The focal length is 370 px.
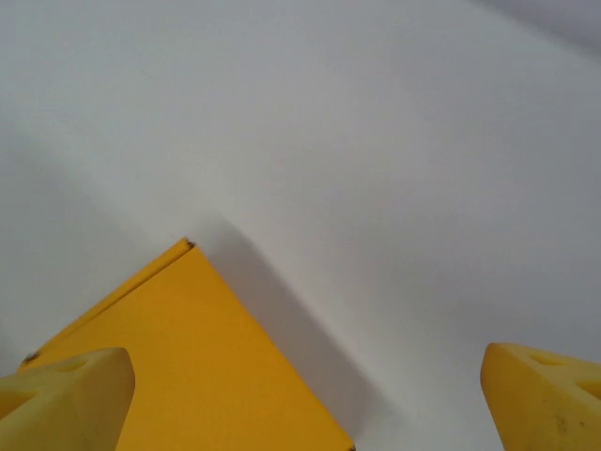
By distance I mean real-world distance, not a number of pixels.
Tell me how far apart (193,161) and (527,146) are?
26.3 centimetres

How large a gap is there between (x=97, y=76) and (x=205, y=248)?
19.3 centimetres

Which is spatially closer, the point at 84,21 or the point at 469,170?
the point at 469,170

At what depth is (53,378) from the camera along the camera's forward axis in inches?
2.96

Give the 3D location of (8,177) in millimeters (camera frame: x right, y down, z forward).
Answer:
(-226, -37, 279)

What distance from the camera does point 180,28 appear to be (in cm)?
33.8

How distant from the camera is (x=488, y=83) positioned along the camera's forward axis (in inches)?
12.28

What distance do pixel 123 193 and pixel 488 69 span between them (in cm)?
32.1

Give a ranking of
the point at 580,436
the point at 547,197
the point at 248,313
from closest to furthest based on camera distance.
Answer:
the point at 580,436, the point at 248,313, the point at 547,197

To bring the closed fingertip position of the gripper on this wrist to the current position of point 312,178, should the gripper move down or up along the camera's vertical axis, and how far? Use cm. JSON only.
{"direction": "up", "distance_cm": 7.0}

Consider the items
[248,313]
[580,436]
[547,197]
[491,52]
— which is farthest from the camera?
[491,52]

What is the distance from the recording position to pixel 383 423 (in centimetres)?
21.5

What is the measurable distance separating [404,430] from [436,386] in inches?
1.28

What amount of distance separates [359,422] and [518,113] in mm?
268

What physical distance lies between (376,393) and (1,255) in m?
0.27

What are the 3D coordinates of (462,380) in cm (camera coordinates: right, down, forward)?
(9.9, 9.6, 22.4)

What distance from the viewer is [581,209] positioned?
267mm

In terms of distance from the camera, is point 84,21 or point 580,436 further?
point 84,21

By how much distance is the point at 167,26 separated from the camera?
33.9cm

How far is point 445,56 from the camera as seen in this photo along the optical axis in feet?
1.06

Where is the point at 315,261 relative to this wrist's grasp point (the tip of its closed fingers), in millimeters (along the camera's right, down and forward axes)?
(8, -10, 160)

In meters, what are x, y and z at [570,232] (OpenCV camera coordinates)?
(0.192, 0.006, 0.260)

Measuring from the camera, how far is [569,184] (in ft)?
0.90

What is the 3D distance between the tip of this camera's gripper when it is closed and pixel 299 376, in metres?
0.13

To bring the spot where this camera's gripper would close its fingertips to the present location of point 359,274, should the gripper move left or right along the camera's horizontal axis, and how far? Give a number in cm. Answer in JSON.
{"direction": "right", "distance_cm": 3.8}

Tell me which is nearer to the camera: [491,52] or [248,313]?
[248,313]

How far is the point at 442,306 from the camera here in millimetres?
241
